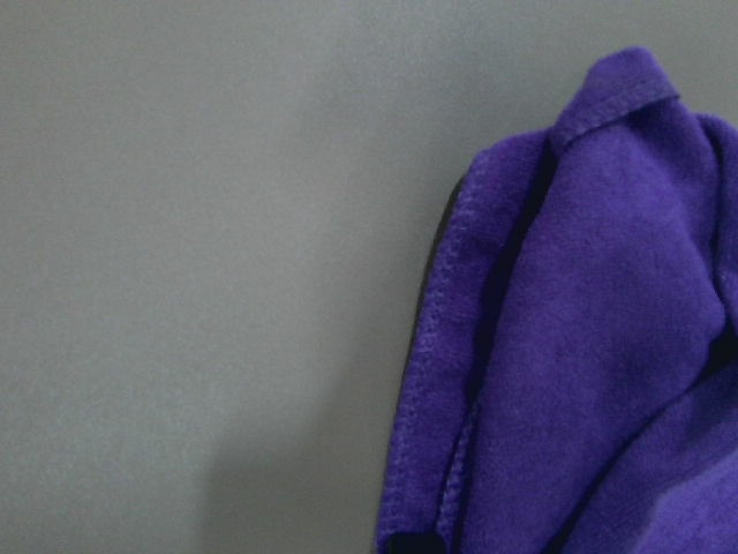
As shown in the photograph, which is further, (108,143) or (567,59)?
(567,59)

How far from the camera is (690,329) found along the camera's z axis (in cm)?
14.2

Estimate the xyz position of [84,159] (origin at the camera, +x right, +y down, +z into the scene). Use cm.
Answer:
(-7.9, -3.2, 14.7)

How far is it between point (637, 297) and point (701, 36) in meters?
0.106

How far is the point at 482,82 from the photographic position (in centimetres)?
16.8

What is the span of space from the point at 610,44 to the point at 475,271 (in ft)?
0.305

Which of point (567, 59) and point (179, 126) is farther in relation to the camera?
point (567, 59)

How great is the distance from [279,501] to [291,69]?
0.126 metres

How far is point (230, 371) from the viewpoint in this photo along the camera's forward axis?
15.2 cm

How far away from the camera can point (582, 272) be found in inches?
5.53

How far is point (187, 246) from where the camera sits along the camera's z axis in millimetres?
151

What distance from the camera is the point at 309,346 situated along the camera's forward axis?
0.156m

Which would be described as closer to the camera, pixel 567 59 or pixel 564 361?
pixel 564 361

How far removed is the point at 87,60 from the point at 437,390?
135mm

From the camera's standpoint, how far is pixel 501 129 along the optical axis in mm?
168

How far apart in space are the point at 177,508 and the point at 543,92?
16.7 cm

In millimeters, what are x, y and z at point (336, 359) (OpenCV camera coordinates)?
(-10, 25, 157)

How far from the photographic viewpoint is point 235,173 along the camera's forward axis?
0.154 metres

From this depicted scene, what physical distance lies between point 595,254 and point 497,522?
2.97 inches

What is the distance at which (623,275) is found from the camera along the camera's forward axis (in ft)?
0.461

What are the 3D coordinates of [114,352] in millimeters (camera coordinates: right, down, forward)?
(-70, 21, 146)
